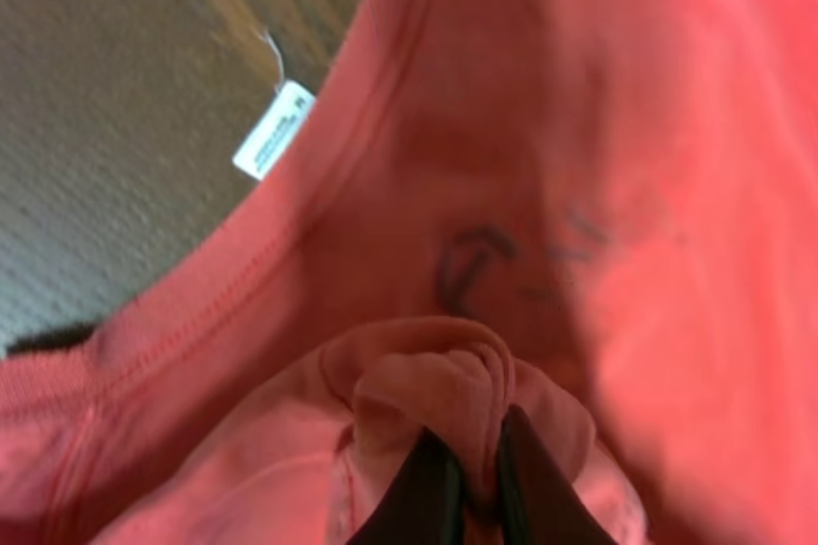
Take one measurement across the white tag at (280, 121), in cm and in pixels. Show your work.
Real span ≈ 3.3 cm
Opposite edges: (246, 172), (303, 89)
Span in the image = sqrt((303 - 246)^2 + (172 - 89)^2) = 101 px
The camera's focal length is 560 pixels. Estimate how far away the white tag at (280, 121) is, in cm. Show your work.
Depth = focal length * real span / span in the image = 560 * 3.3 / 101 = 18.3 cm
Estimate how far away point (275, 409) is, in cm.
16.3
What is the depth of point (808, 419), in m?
0.30
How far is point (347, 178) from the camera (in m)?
0.19
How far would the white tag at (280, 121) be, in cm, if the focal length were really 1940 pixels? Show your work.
Depth = focal length * real span / span in the image = 1940 * 3.3 / 101 = 63.4 cm
